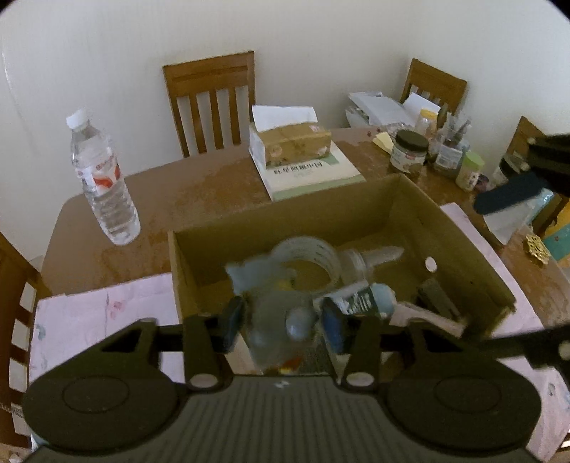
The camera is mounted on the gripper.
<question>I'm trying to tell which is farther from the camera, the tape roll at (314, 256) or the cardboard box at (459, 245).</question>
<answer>the tape roll</answer>
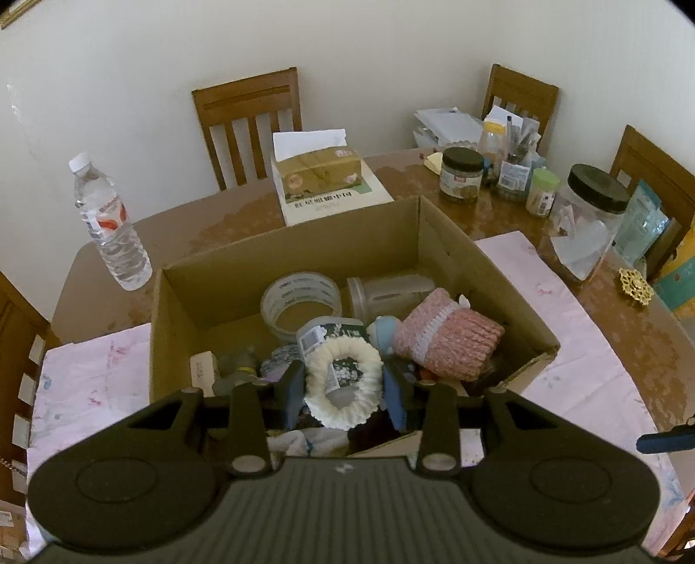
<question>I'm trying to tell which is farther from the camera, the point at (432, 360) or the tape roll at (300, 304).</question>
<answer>the tape roll at (300, 304)</answer>
